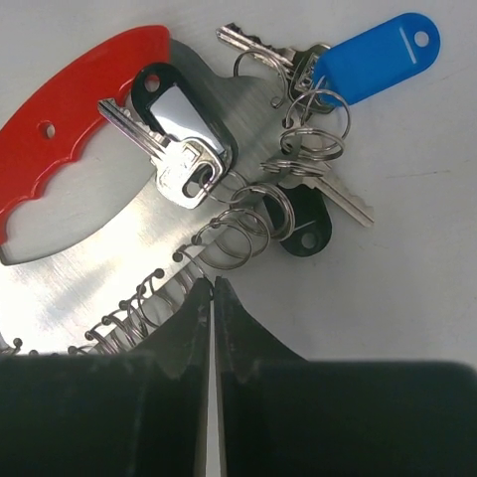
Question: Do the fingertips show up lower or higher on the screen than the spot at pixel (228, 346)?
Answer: higher

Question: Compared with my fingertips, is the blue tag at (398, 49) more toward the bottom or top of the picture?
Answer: top

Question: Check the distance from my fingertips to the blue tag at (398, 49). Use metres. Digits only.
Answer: 0.119

